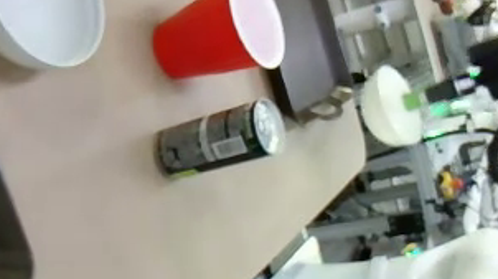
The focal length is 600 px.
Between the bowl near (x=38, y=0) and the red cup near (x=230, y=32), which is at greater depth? red cup
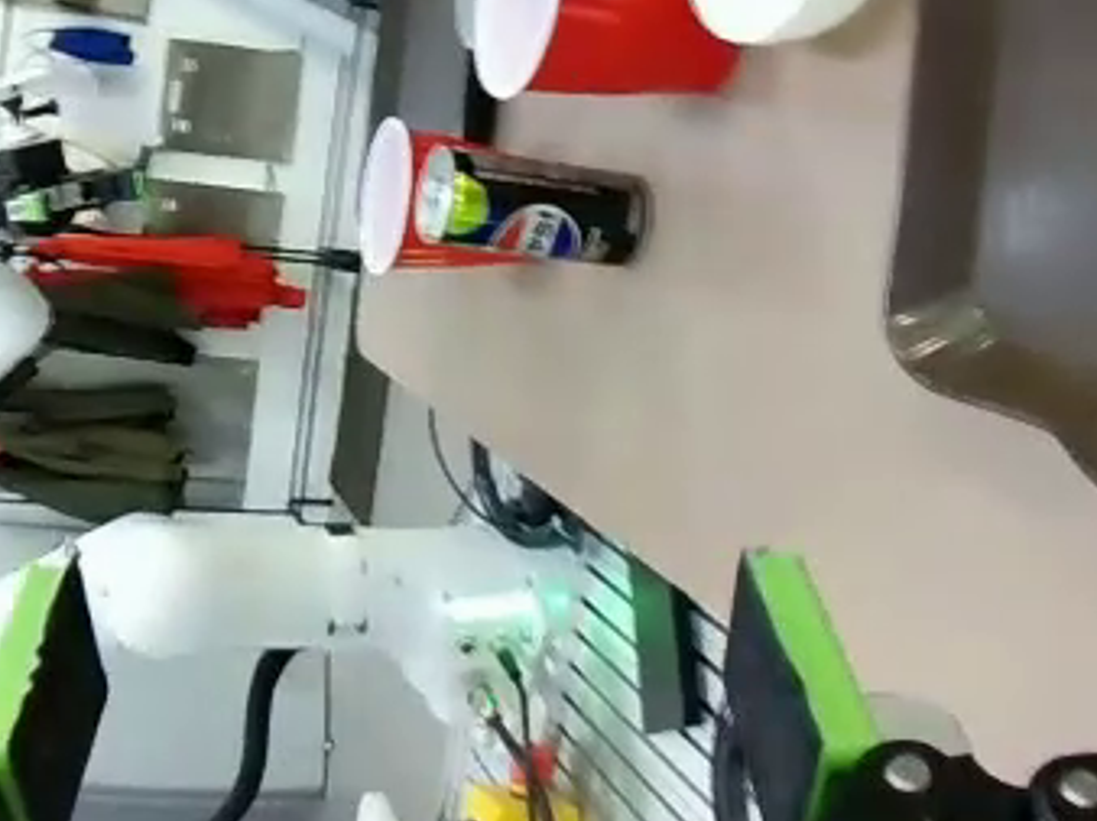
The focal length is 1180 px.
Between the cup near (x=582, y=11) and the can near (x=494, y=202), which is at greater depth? can
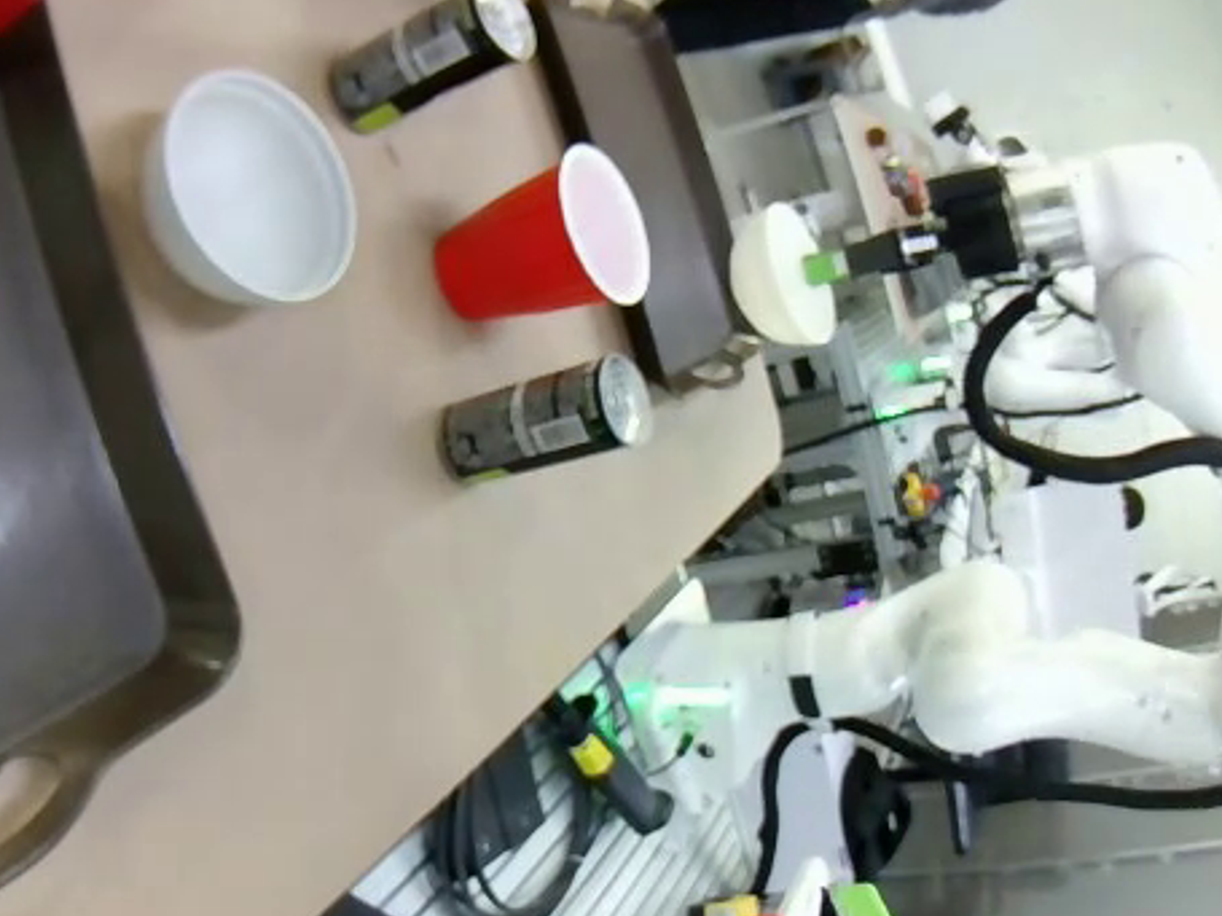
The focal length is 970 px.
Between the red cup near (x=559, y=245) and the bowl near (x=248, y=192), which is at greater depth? red cup
